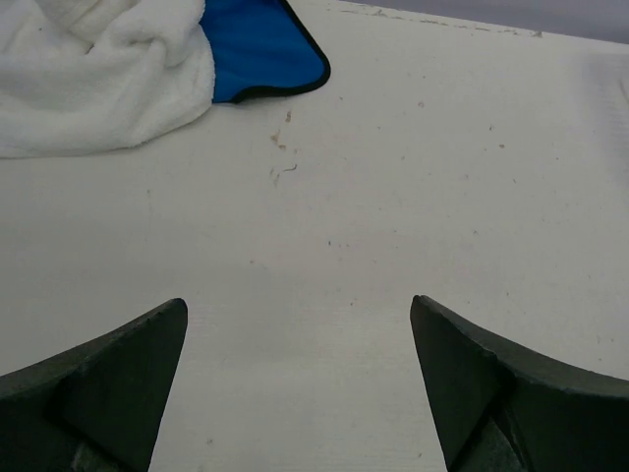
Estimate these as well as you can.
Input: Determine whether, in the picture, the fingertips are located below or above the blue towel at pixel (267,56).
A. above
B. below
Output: B. below
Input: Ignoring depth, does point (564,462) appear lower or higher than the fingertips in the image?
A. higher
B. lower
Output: B. lower
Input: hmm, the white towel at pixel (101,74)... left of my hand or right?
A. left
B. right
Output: A. left
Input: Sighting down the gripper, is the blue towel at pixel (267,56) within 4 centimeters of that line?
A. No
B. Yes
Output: A. No
